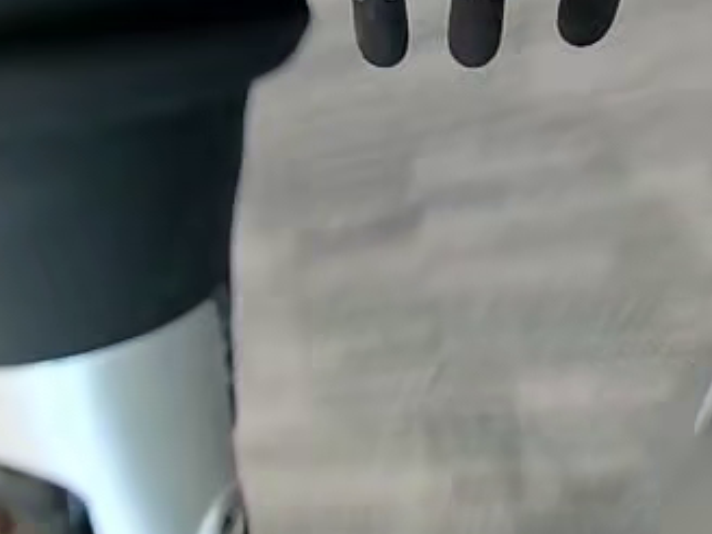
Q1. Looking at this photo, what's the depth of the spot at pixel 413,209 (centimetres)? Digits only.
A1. 66

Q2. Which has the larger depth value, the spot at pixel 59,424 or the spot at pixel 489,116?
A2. spot at pixel 489,116

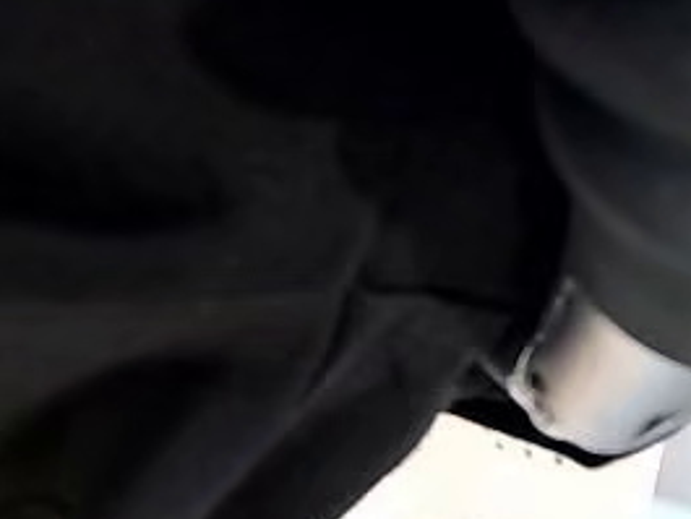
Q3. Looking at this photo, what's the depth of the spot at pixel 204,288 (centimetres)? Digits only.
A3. 9

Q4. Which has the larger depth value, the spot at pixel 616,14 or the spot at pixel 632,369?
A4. spot at pixel 632,369

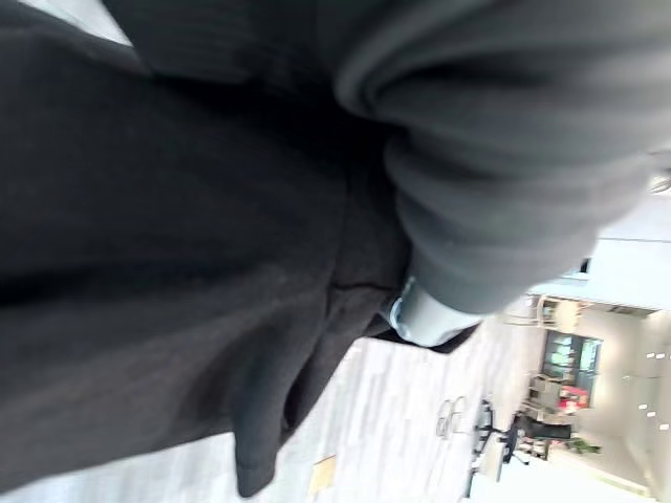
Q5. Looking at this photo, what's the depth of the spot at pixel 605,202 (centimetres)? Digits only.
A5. 7

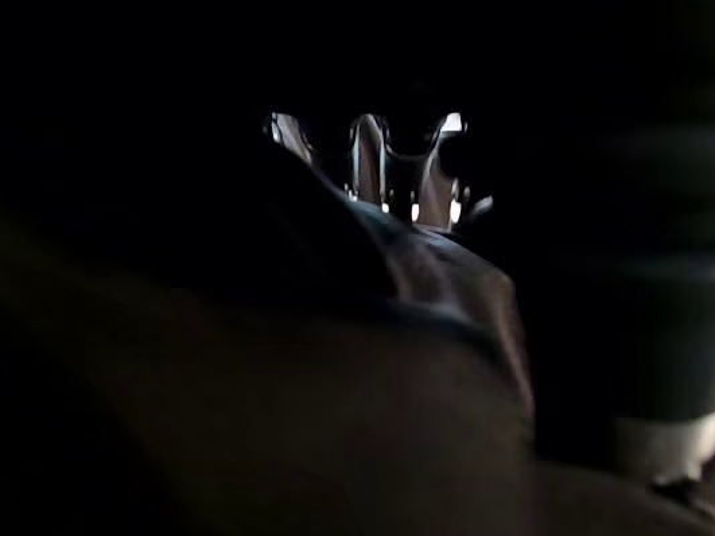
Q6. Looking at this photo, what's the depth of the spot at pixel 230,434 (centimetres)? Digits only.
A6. 7

